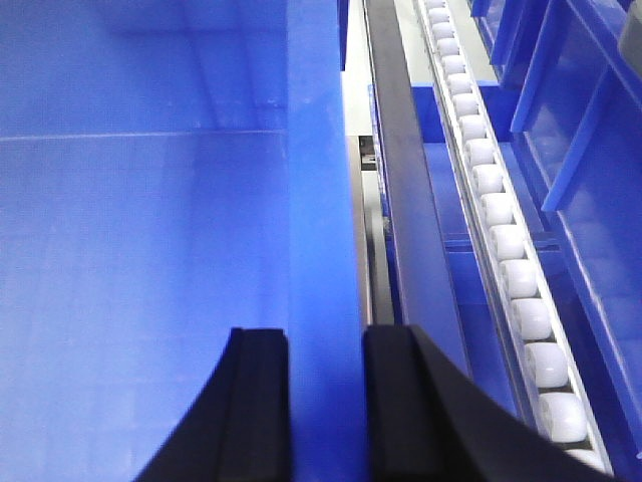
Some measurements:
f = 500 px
> How far is point [622, 30] from where the picture was taken?
A: 14.3 centimetres B: 28.4 centimetres C: 56.6 centimetres
B: 28.4 centimetres
> What's the depth to point [55, 101]?
A: 18.1 centimetres B: 76.3 centimetres C: 47.2 centimetres D: 29.3 centimetres
D: 29.3 centimetres
> Is point [588, 92] at less than 70 centimetres from the camera?
A: No B: Yes
B: Yes
